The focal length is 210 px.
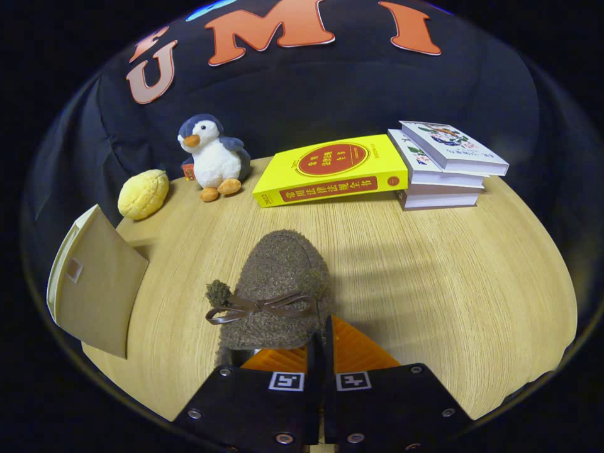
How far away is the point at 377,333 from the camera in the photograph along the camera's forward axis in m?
0.182

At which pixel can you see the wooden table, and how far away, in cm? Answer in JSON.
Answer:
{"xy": [447, 283], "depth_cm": 19.9}

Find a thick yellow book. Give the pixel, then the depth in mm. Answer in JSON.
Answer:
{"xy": [331, 170], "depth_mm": 332}

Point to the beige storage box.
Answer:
(95, 285)

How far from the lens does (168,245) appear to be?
367 mm

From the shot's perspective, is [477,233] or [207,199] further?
[207,199]

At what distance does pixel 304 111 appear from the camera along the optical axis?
1.658 feet

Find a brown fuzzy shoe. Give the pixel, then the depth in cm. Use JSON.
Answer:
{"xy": [281, 283], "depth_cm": 13.6}

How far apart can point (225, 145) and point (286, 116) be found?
0.803 feet

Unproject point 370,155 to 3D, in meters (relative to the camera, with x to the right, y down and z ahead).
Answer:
(0.120, -0.146, 0.334)

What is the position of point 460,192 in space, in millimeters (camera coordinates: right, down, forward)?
(269, -71, 274)

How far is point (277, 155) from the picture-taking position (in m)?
0.457

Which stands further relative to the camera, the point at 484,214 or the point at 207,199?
the point at 207,199

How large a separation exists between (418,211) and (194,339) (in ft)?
1.321

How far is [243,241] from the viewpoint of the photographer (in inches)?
12.90

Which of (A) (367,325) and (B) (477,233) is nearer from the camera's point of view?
(A) (367,325)

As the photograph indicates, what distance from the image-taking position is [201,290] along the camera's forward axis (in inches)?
10.68

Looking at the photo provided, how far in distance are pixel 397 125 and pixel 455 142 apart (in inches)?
9.11

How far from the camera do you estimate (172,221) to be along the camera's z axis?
42.7cm

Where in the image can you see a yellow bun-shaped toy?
(143, 194)

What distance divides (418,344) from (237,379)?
0.636 ft

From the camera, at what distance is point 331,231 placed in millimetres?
303

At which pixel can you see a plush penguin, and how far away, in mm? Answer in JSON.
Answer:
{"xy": [214, 157], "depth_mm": 397}
